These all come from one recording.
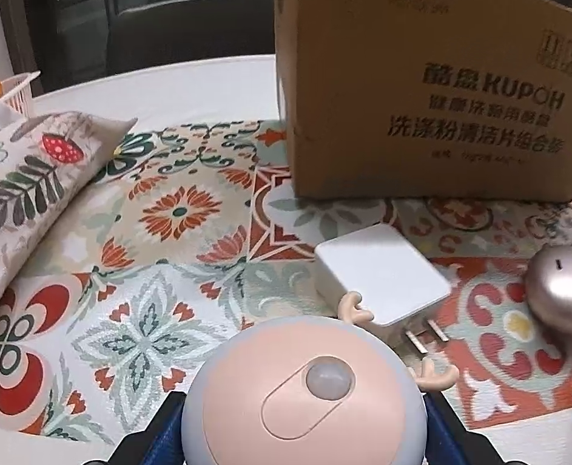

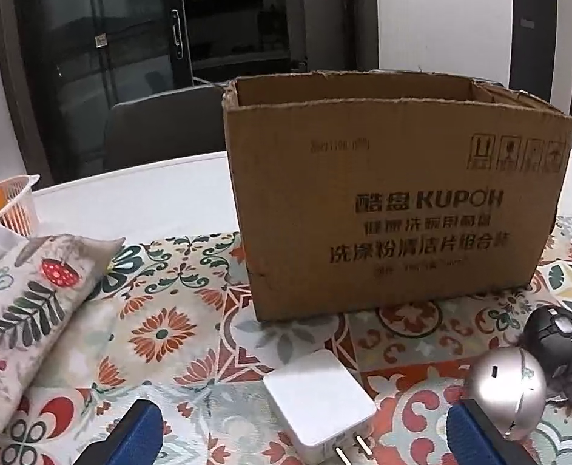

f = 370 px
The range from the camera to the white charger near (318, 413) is 6.6 inches.
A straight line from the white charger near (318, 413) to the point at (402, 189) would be 5.2 inches long.
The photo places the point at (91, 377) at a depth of 8.9 inches.
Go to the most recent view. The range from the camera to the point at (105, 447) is 3.0 inches.
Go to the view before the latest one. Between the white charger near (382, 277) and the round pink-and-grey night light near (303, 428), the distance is 3.6 inches.
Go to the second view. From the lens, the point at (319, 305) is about 9.8 inches away.
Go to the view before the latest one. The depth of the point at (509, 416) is 4.8 inches.
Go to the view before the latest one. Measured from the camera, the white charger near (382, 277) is 6.1 inches away.
